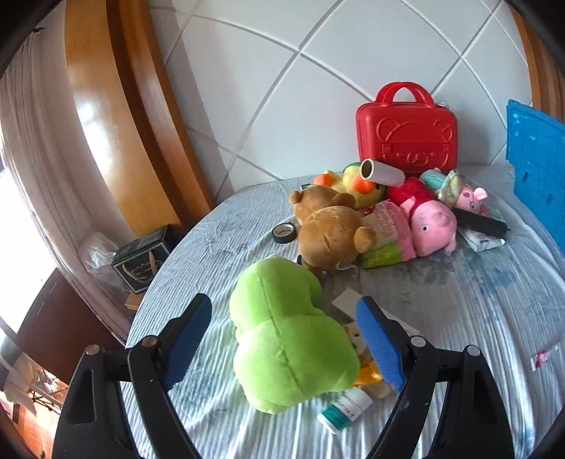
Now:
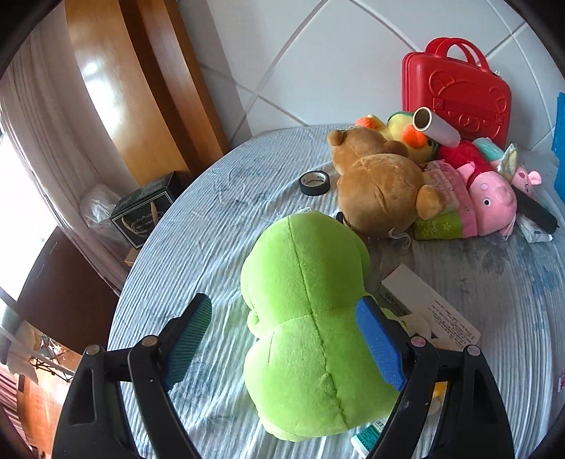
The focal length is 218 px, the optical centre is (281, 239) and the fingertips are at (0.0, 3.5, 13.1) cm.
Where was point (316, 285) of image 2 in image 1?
[275, 301]
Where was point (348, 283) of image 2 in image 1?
[296, 300]
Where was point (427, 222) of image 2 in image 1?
[371, 254]
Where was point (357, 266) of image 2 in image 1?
[306, 290]
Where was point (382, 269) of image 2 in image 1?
[335, 293]
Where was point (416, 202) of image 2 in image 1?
[353, 241]
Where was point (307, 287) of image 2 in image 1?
[269, 302]
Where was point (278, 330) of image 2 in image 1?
[252, 332]
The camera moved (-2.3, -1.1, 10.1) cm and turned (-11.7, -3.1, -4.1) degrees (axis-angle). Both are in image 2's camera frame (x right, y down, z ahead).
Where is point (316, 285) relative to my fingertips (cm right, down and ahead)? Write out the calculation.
In image 1: (275, 301)
Lens distortion: too large to triangulate
Depth by eye ~ 14.8 cm
Right of the camera ~ 2.5 cm
Down from the camera ~ 3.3 cm
Offset = (right, down, depth) - fingertips = (2.5, 3.3, 14.8) - (0.0, 3.5, 13.1) = (2.5, -0.2, 1.7) cm
Is that point where the fingertips would close? no
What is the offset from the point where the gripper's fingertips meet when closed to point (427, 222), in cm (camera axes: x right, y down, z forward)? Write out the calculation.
In image 1: (371, 254)
Lens distortion: too large to triangulate
Depth by eye ~ 24.9 cm
Right of the camera ~ 20.0 cm
Down from the camera ~ -2.3 cm
Offset = (right, down, depth) - fingertips = (20.0, -2.3, 24.9) - (0.0, 3.5, 13.1) = (20.0, -5.8, 11.8) cm
Is that point where the fingertips would close? no
